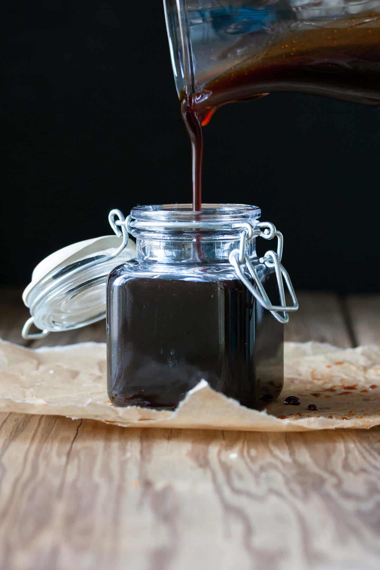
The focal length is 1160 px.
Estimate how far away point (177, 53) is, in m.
0.535
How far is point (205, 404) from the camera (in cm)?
48.5
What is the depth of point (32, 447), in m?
0.498
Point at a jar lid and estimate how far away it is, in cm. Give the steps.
Pixel: (76, 282)
Edges: (23, 337), (126, 227)
Size in the image = sqrt((126 - 23)^2 + (337 - 227)^2) = 151 px
Physical size: about 7.3 cm
Distance = focal length * physical size / size in the image = 1160 * 7.3 / 151 = 56.1 cm
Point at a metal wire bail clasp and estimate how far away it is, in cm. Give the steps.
Pixel: (269, 262)
Edges: (247, 224), (283, 322)
Size in the image = sqrt((283 - 247)^2 + (322 - 224)^2) = 104 px
Physical size: about 4.7 cm
Distance = focal length * physical size / size in the image = 1160 * 4.7 / 104 = 52.4 cm
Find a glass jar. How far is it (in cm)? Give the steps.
Pixel: (175, 302)
Edges: (31, 281), (286, 320)
Size in the image = sqrt((286 - 31)^2 + (320 - 281)^2) = 258 px
Physical size: about 11.7 cm
Distance = focal length * physical size / size in the image = 1160 * 11.7 / 258 = 52.6 cm
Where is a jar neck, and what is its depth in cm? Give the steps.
Pixel: (188, 250)
Edges: (136, 250), (255, 248)
Size in the image = sqrt((255 - 136)^2 + (250 - 248)^2) = 119 px
Physical size: about 5.5 cm
Distance = focal length * physical size / size in the image = 1160 * 5.5 / 119 = 53.6 cm
